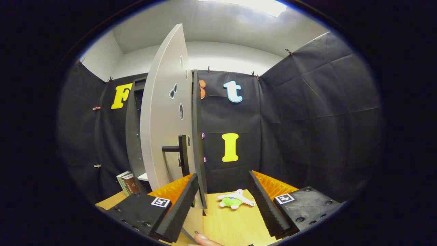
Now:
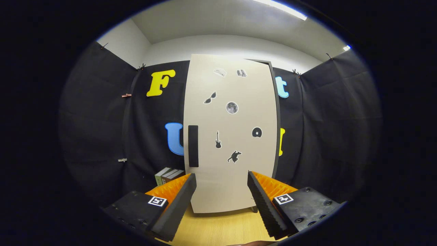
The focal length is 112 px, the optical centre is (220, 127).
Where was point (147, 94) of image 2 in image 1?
[112, 107]
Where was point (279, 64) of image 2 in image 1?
[237, 68]
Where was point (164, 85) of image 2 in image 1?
[124, 98]
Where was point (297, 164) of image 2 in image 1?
[259, 168]
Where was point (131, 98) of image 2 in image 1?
[100, 111]
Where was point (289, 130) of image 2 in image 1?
[243, 134]
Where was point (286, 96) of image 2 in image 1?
[239, 100]
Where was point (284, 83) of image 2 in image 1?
[238, 87]
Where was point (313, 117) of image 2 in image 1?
[271, 119]
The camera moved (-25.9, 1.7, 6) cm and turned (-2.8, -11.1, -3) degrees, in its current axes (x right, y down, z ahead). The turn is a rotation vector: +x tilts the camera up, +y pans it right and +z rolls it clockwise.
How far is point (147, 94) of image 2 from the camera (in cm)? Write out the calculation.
Match in image 1: (112, 107)
Lens distortion: too large to triangulate
Depth by eye ≈ 88.7 cm
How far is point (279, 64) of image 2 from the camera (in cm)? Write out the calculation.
Match in image 1: (237, 68)
Lens distortion: too large to triangulate
Depth by eye ≈ 108.6 cm
